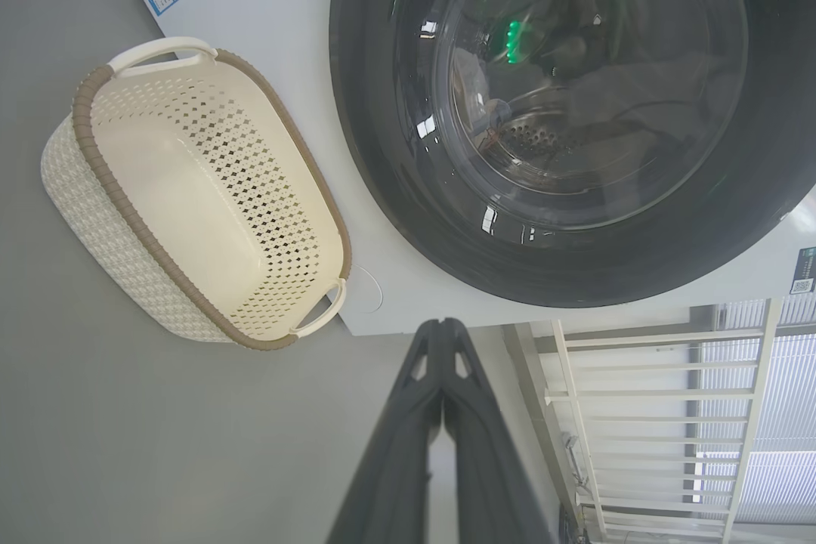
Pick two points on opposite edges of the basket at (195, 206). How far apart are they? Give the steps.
Real size ≈ 23.0 cm
Edge pixels: (103, 267), (300, 138)
Apparent size = √((300 - 103)² + (267 - 138)²) = 235 px
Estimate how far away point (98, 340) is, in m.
0.33
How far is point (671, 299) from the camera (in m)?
0.44
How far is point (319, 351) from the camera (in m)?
0.59
